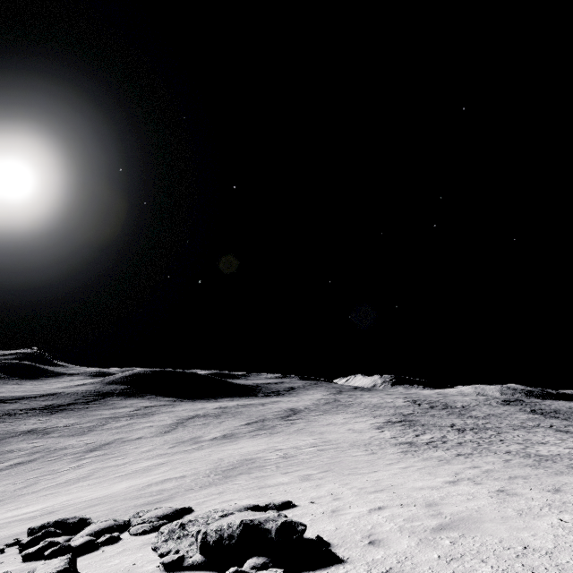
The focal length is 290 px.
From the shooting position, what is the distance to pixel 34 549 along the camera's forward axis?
23.3 ft

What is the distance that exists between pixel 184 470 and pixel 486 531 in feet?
68.9

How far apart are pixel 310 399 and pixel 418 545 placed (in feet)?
261

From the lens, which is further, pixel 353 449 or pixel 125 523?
pixel 353 449

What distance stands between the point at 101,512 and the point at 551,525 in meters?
14.9

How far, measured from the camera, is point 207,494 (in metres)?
11.8

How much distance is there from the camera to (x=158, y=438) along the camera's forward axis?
37.7 m

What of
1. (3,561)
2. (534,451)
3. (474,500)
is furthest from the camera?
(534,451)

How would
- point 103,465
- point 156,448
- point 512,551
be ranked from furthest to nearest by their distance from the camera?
point 156,448 > point 103,465 > point 512,551

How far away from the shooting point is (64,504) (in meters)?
15.6

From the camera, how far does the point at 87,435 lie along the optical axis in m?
43.2

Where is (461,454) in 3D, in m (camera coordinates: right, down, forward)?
(9.74, 9.34, 15.95)

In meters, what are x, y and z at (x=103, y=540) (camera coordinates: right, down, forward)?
(-4.52, 6.27, 7.08)

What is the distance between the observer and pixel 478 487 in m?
7.78

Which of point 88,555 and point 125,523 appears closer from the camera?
point 88,555

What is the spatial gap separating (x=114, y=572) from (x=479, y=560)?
5.77 meters

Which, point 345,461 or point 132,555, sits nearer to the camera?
point 132,555

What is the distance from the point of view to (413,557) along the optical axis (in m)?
3.83

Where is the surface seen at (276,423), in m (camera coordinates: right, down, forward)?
(-1.54, 20.37, 42.75)

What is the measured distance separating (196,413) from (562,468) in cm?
5709

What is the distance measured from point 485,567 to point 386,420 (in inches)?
1732

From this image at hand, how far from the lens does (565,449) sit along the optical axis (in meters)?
16.7

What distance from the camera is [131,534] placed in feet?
24.7
